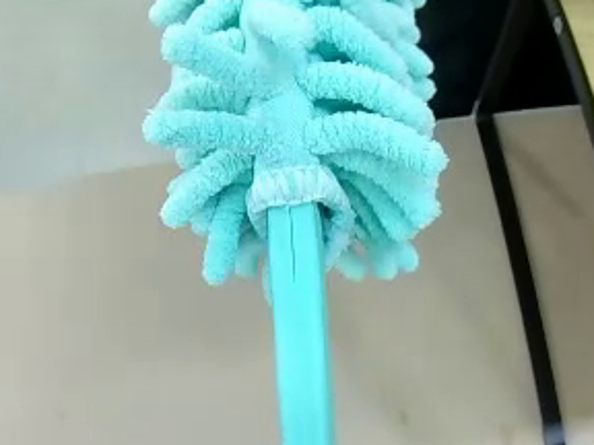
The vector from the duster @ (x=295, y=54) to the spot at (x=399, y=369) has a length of 295 millimeters.
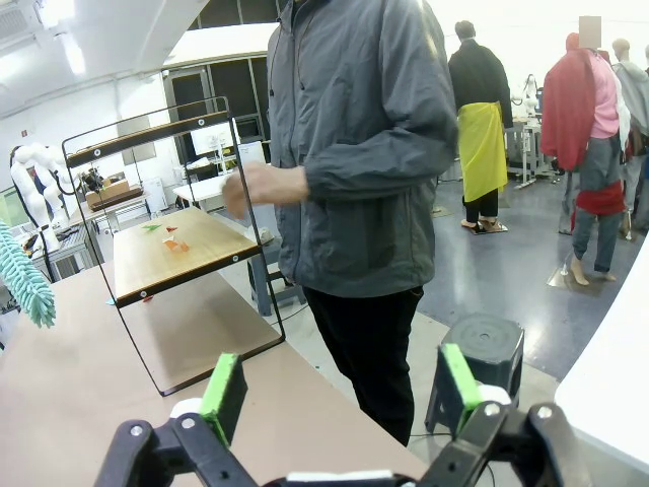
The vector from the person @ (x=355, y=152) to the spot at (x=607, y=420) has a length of 500 millimeters.
